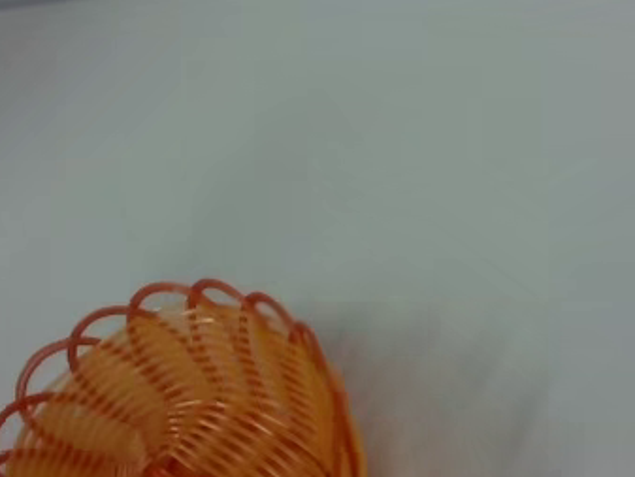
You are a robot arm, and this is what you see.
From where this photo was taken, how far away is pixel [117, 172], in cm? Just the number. 60.4
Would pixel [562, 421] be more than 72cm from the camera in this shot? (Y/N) N
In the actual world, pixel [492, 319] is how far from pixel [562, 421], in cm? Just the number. 5.2
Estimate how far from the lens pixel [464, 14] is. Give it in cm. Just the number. 50.1
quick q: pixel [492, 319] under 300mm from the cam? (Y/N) N
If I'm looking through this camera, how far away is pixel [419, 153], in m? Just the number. 0.458
